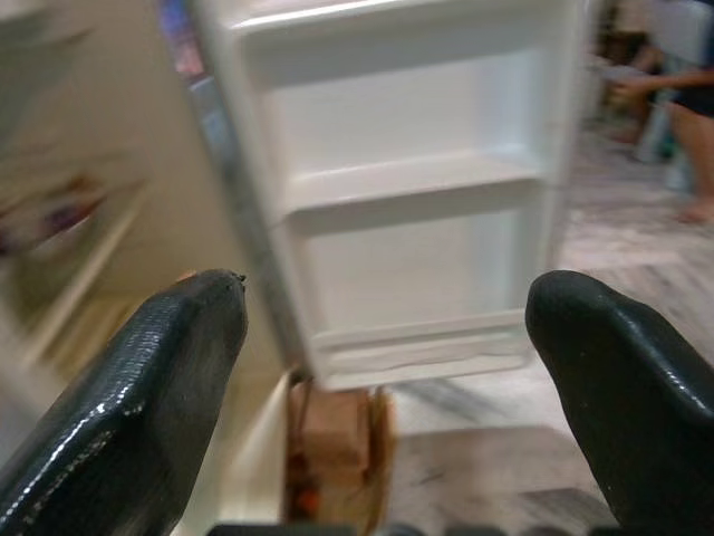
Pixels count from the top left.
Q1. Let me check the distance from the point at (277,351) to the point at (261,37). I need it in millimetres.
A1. approx 516 millimetres

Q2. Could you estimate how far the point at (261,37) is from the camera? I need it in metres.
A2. 0.457 metres from the camera.

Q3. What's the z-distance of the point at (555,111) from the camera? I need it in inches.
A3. Somewhere near 19.1 inches.

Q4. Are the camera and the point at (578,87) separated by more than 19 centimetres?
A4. yep

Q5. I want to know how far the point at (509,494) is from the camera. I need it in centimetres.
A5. Close to 86.9 centimetres.

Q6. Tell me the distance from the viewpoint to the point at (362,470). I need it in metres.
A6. I'd say 0.878 metres.

